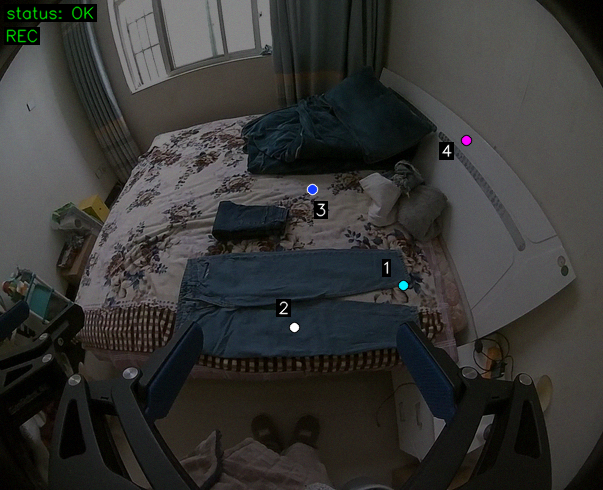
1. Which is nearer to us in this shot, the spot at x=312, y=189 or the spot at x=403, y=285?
I'd say the spot at x=403, y=285.
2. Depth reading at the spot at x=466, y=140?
Somewhere near 75.9cm.
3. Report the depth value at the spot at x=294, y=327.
It's 76.9cm away.
